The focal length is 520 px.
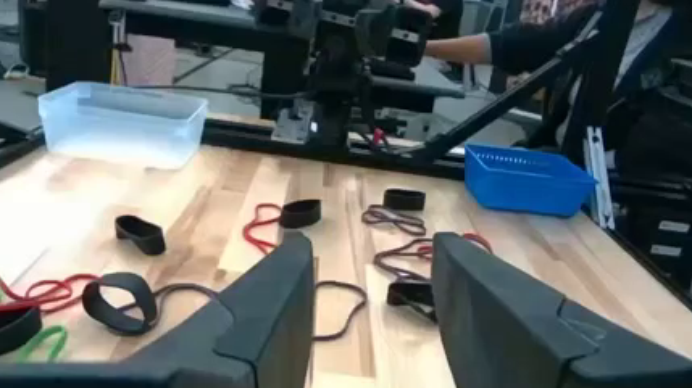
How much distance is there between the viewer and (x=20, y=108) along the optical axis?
10.549ft

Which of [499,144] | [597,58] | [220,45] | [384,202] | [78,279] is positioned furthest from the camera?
[220,45]

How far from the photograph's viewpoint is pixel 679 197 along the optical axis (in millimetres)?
796

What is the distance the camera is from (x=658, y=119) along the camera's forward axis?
0.807 metres

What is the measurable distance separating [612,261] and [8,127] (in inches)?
27.70

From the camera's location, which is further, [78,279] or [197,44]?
[197,44]

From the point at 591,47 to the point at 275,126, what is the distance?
1.519ft

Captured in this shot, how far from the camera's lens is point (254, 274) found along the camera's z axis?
0.085 m

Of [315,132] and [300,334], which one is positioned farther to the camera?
[315,132]

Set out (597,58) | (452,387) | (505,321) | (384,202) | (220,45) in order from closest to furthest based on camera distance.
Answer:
(505,321), (452,387), (384,202), (597,58), (220,45)

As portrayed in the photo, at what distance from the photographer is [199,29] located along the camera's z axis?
97.8cm

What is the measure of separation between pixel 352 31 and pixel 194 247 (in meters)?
0.281

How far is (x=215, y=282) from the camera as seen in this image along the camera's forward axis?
0.429 metres

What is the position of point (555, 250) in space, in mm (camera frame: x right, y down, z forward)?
(234, 62, 597)

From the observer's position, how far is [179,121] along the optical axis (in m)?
0.613

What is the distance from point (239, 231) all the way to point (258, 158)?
0.219m

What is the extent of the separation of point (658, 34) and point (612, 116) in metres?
0.136

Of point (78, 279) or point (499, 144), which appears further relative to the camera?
point (499, 144)

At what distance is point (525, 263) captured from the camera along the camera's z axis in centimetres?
55.4

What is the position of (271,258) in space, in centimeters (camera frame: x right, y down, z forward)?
(-1.3, 1.1, 9.2)

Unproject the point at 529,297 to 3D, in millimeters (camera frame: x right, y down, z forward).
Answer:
(27, 15, 78)

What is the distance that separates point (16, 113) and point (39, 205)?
3.175m

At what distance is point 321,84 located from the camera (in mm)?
700
